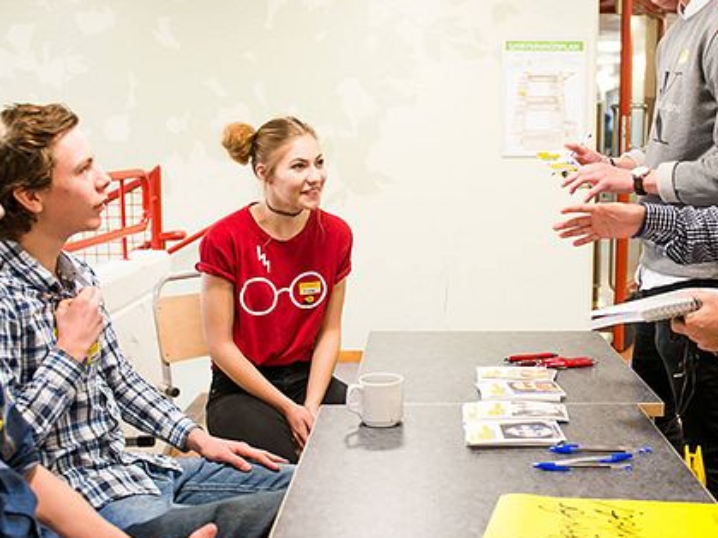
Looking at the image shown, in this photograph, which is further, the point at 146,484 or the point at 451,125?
the point at 451,125

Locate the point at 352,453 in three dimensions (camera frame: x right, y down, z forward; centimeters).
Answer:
(-1, 31, 158)

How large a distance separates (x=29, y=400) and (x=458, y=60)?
3.67 meters

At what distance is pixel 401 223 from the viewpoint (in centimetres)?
502

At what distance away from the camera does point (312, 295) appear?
2.59 metres

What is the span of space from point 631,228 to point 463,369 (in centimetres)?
49

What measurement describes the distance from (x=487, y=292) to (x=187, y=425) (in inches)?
126

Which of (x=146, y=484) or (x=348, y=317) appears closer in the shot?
(x=146, y=484)

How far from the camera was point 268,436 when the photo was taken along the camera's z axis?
236cm

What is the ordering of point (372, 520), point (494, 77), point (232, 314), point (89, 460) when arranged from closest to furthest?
point (372, 520) < point (89, 460) < point (232, 314) < point (494, 77)

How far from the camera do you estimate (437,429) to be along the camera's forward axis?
1694mm

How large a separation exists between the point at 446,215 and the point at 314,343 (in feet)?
8.20

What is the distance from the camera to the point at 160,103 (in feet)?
16.3

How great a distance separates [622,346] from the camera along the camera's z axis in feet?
17.9

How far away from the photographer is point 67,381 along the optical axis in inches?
63.8

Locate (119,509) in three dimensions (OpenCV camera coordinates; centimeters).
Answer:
(-41, 41, 164)

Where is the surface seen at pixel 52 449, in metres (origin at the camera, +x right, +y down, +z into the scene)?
(-0.53, 0.31, 1.67)

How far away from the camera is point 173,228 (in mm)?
5087

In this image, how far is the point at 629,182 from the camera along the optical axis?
7.14 feet

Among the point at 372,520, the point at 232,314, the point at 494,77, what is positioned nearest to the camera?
the point at 372,520

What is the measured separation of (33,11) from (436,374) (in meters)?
3.70

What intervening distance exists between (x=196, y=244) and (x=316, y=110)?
3.27ft

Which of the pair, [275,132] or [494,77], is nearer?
[275,132]
